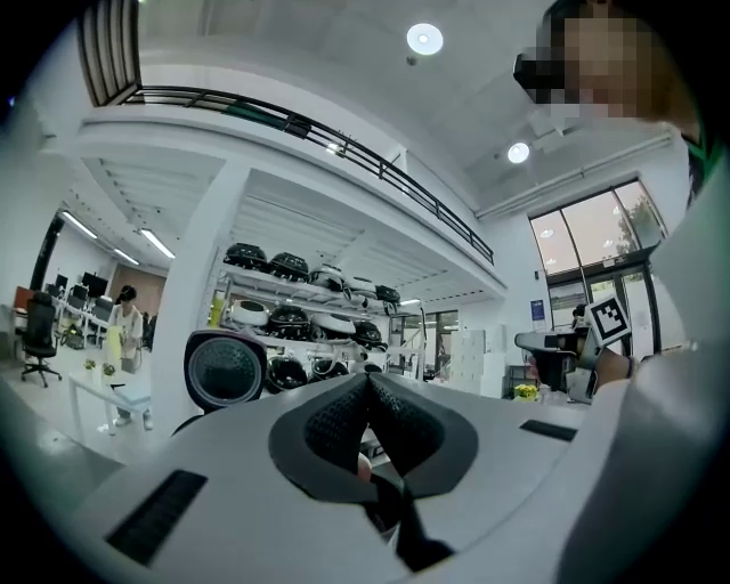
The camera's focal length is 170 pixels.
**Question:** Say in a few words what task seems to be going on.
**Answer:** Operating hand-held grippers

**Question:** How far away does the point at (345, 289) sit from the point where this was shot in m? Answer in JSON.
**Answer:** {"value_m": 1.45}

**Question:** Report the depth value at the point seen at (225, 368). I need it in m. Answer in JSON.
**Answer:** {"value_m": 0.44}

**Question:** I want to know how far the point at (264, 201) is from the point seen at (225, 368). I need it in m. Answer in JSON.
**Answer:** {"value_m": 2.05}

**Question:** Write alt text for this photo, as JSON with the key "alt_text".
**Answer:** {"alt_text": "Fisheye view past dark gripper jaws into a bright white hall with a balcony, shelves of black and white machines, and people in the room"}

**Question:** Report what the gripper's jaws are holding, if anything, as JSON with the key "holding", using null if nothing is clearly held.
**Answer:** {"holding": null}

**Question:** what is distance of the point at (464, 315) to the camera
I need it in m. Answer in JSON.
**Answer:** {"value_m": 4.75}

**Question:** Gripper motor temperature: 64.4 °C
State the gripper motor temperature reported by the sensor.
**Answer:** The gripper motor temperature is 64.4 °C.

